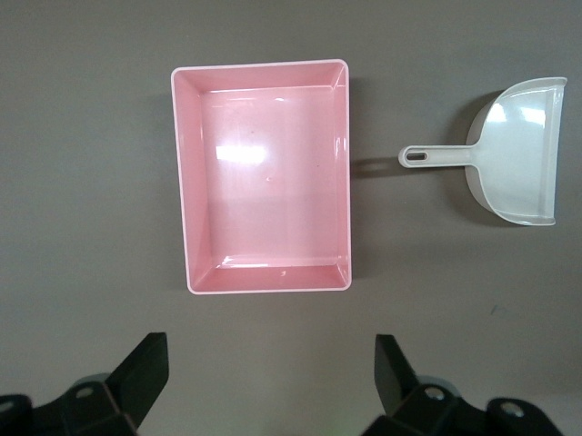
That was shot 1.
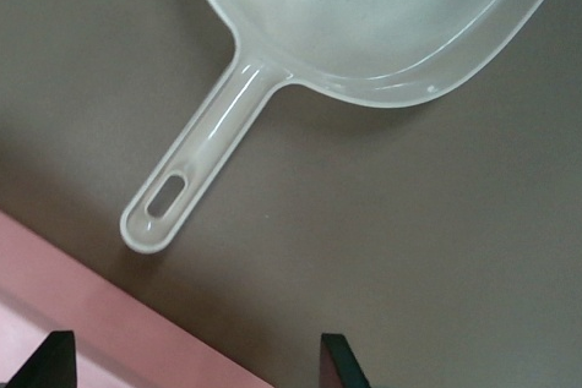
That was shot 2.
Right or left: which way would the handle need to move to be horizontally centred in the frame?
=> right
